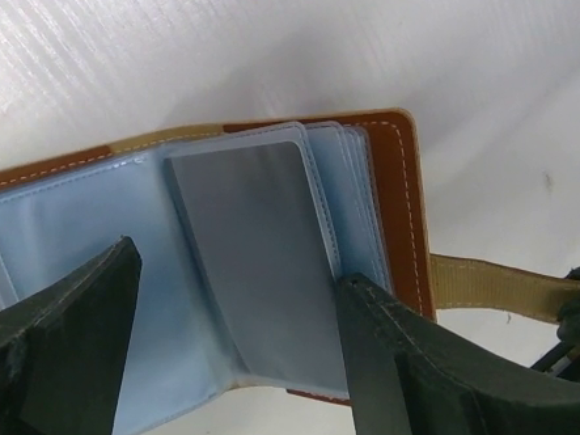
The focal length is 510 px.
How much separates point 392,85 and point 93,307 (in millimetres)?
135

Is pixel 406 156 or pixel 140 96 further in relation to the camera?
pixel 140 96

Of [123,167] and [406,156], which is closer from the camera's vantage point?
[406,156]

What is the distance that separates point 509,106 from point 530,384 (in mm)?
173

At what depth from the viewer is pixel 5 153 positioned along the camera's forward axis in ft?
0.49

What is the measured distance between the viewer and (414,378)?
8.1 centimetres

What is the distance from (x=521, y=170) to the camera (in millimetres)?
230

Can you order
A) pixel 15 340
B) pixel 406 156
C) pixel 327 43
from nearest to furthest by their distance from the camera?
pixel 15 340 → pixel 406 156 → pixel 327 43

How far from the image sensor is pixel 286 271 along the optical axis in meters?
0.15

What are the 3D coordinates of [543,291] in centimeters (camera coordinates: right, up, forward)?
(6.5, -1.9, 13.5)

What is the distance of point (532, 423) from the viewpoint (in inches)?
1.89

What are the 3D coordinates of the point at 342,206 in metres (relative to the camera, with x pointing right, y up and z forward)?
(0.014, 0.003, 0.136)

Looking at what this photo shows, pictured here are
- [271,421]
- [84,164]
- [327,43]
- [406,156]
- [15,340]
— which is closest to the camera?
[15,340]

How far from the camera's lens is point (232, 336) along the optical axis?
0.18 metres

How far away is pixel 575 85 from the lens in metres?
0.23

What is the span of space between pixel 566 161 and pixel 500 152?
0.129ft

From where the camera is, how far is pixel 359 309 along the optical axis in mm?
119

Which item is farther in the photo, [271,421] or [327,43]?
[271,421]

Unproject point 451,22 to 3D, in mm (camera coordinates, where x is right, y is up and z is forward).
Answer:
(61, 73, 197)

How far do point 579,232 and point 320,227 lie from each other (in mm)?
174

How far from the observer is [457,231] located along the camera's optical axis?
224 mm

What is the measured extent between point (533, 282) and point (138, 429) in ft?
0.45
